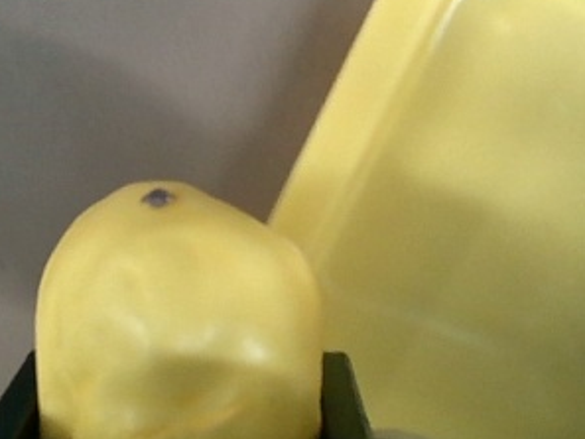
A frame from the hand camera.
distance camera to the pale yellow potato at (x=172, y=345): 12.7 cm
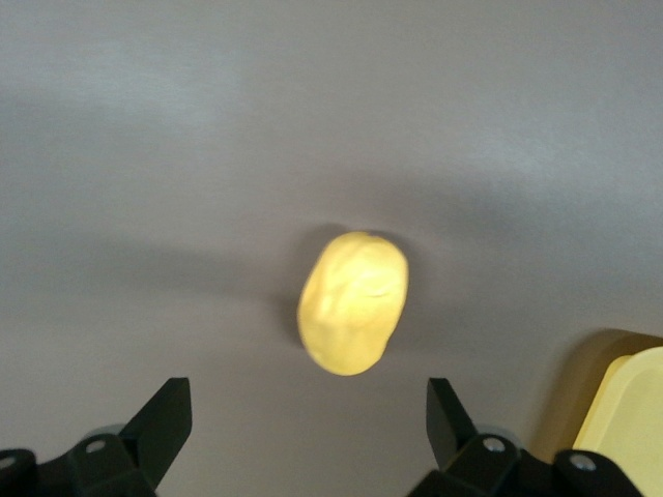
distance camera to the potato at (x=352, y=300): 22.8 cm
